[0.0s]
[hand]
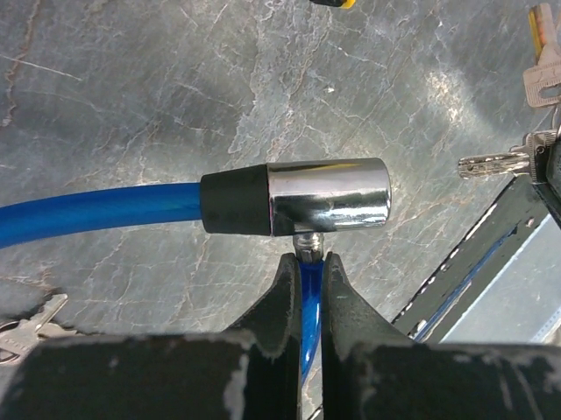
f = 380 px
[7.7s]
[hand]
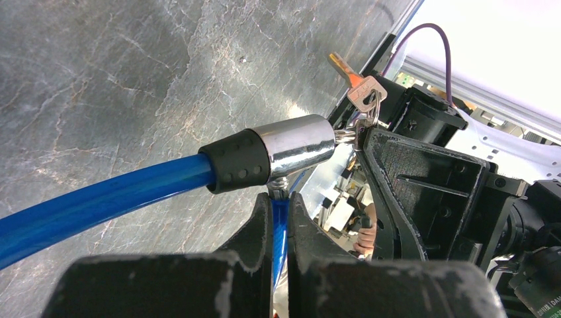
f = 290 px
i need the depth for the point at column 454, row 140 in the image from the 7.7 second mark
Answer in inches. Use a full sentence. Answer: From the lens, the point at column 454, row 140 in the image from the 7.7 second mark is about 16.1 inches away.
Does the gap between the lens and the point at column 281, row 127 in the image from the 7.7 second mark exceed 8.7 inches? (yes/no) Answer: No
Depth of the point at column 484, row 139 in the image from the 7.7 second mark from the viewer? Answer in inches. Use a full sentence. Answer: The point at column 484, row 139 in the image from the 7.7 second mark lies at roughly 15.9 inches from the camera.
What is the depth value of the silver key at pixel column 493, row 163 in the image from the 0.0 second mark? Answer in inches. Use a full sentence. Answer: The silver key at pixel column 493, row 163 in the image from the 0.0 second mark has a depth from the camera of 4.8 inches.
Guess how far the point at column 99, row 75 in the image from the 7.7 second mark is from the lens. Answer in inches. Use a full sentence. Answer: The distance between the lens and the point at column 99, row 75 in the image from the 7.7 second mark is 3.8 inches.
